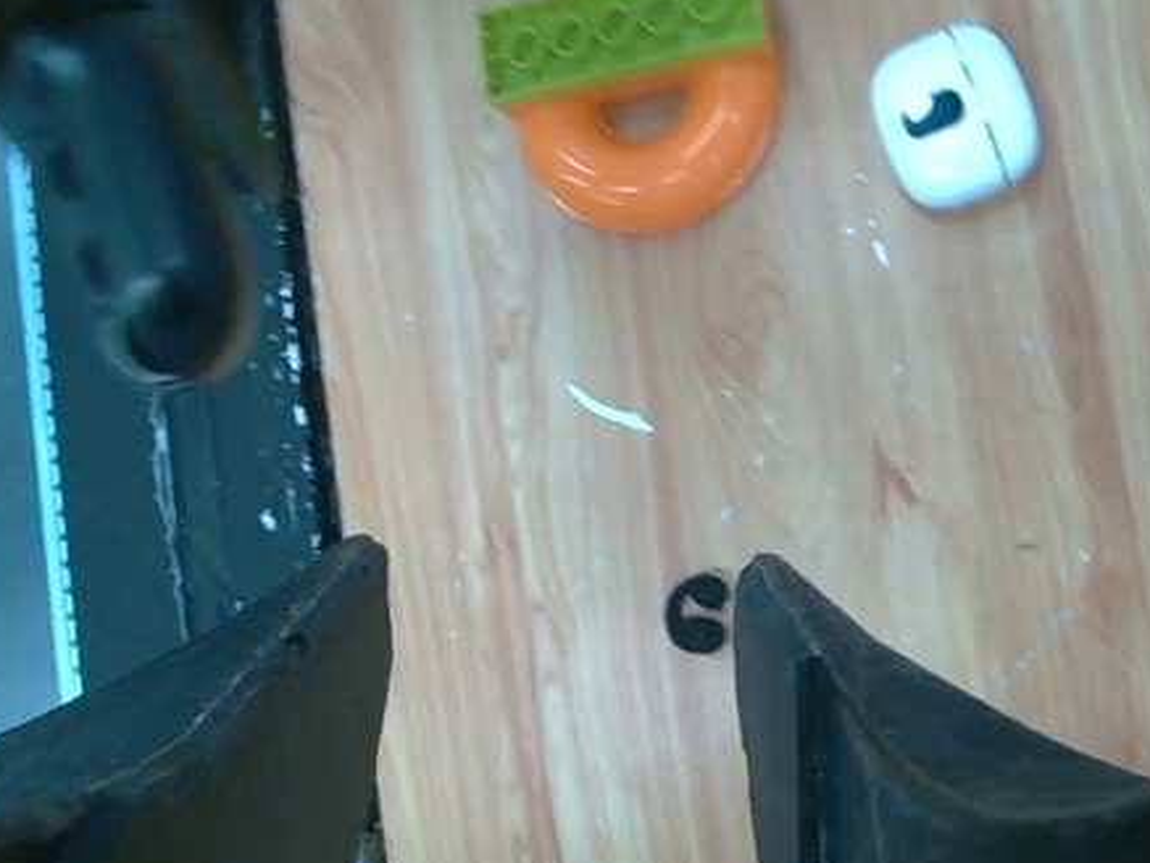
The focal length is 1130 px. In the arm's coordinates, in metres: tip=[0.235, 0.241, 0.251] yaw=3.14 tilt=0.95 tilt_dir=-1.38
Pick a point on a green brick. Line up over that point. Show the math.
Green brick: at (667, 17)
Spot straight below the gripper: (780, 517)
Gap right in the image ≈ -0.031 m
Gap up in the image ≈ 0.165 m
Image right, in the arm's axes = (cos(yaw), sin(yaw)) = (cos(3.14), sin(3.14)) = (-1.000, 0.002)
Image up, in the arm's axes = (-sin(yaw), cos(yaw)) = (-0.002, -1.000)
Move = gap right × image right + gap up × image up = -0.031 × (-1.000, 0.002) + 0.165 × (-0.002, -1.000) = (0.031, -0.165) m
Goal = tip + move = (0.235, 0.241) + (0.031, -0.165) = (0.266, 0.076) m
Distance to move = √(0.031² + (-0.165)²) = 0.168 m
Lined up before moving (within 0.02 m)? 0.168 ≥ 0.02, so no
